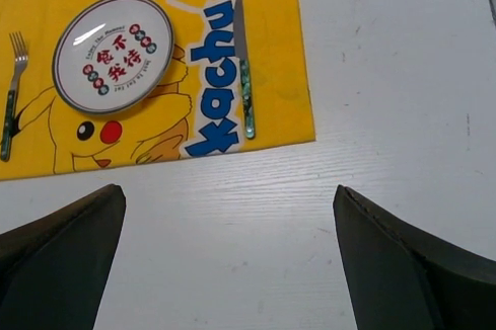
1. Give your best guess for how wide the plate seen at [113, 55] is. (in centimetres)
19.7 cm
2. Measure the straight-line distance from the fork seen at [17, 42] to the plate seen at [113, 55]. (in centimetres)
19.4 cm
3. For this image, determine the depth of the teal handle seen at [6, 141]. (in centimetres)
61.0 cm
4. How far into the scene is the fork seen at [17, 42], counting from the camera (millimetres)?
662 mm
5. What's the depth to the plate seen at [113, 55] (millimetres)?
605 mm
